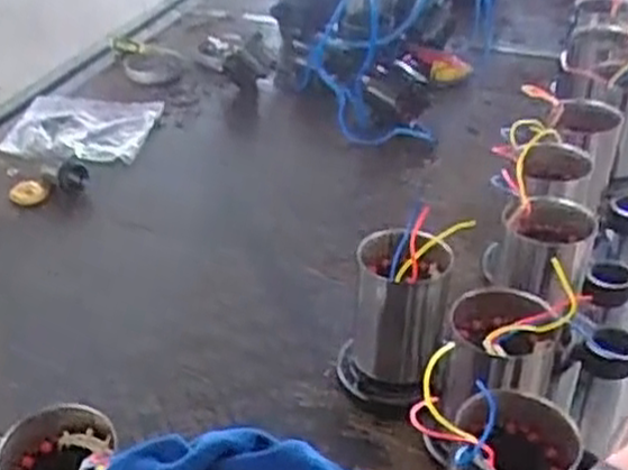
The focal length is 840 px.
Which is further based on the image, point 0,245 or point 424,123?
point 424,123

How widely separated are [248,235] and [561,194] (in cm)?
44.7

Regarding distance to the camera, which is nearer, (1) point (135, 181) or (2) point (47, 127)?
(1) point (135, 181)

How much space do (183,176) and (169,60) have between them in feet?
1.37

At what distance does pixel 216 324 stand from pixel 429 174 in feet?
1.59

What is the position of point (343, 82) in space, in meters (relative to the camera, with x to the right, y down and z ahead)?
(0.048, -0.259, 1.445)

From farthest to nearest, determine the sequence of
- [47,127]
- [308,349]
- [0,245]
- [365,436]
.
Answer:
[47,127] → [0,245] → [308,349] → [365,436]

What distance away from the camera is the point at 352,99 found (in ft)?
4.60

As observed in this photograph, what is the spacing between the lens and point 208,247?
1.16m

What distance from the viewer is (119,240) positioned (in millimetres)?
1192

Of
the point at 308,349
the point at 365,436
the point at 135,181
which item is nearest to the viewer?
the point at 365,436

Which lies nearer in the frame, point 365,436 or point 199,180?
point 365,436

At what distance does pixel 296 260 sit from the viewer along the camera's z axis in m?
1.12

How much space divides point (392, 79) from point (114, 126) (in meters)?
0.48

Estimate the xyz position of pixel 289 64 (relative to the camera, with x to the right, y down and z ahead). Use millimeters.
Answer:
(-48, -322, 1603)

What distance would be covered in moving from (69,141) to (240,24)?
682mm

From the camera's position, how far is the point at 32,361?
0.94 m

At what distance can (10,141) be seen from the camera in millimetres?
1396

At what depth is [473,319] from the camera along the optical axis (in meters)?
0.79

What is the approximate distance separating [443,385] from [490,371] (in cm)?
4.3

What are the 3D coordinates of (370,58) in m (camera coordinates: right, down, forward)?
(0.092, -0.293, 1.427)

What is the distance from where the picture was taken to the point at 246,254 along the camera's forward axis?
113.9 centimetres

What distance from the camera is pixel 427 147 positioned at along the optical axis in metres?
1.37
